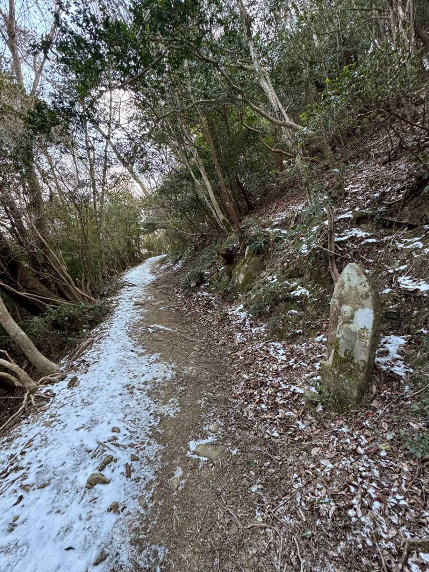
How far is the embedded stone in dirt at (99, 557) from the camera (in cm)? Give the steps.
Edges: (105, 549), (93, 566)
Actual size ≈ 20.0 cm
Size in pixels = √((105 - 93)² + (566 - 549)²) = 21 px
Focal length ≈ 220 px
Distance from the camera = focal length × actual size / size in pixels = 220 × 20.0 / 21 = 209.5 cm
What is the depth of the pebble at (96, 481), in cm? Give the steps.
Edges: (85, 485), (110, 480)
Actual size ≈ 32.4 cm
Size in pixels = √((110 - 85)² + (485 - 480)²) = 25 px
Distance from the camera = focal length × actual size / size in pixels = 220 × 32.4 / 25 = 285.1 cm
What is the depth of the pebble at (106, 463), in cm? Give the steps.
Edges: (98, 470), (113, 456)
Actual size ≈ 28.7 cm
Size in pixels = √((113 - 98)² + (470 - 456)²) = 21 px
Distance from the camera = focal length × actual size / size in pixels = 220 × 28.7 / 21 = 300.7 cm
